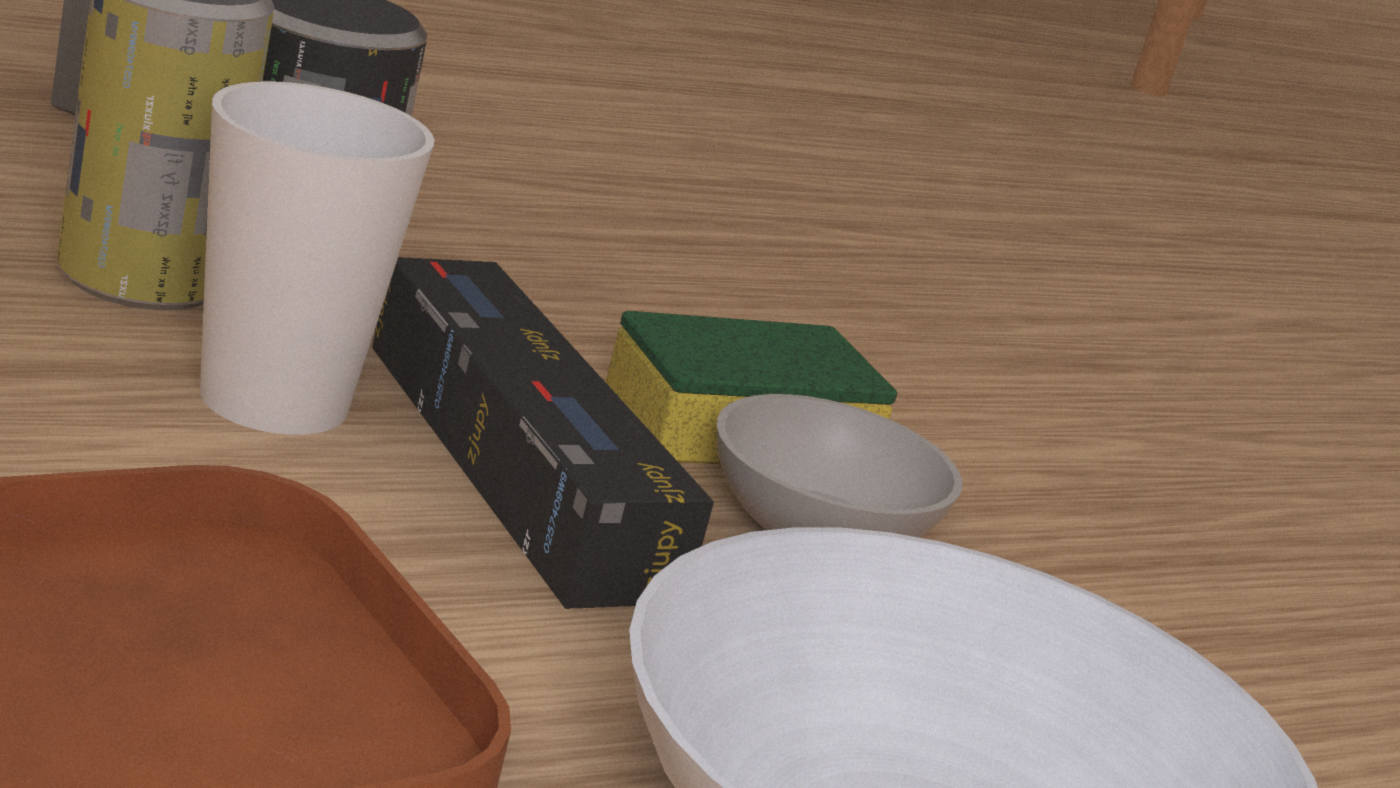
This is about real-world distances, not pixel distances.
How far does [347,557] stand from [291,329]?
0.343ft

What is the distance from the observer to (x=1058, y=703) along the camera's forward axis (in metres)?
0.649

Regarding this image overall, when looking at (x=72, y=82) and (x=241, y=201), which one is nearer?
(x=241, y=201)

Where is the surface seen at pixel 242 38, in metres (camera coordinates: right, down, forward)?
(-0.168, -0.130, 0.778)

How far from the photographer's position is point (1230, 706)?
620 mm

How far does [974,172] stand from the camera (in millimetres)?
1278

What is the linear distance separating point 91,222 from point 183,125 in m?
0.054

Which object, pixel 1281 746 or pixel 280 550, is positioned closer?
pixel 1281 746

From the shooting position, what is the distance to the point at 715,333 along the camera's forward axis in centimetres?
83.2

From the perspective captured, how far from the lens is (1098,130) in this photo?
1.454 meters

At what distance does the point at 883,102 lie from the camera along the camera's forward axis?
54.35 inches

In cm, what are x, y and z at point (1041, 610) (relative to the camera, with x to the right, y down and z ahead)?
(10.6, 6.7, 65.8)

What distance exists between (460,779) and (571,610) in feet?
0.450

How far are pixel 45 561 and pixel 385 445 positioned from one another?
156 mm

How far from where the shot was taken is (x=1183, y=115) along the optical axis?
1562mm

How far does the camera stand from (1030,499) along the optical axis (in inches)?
33.44

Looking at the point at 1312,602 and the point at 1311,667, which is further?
the point at 1312,602
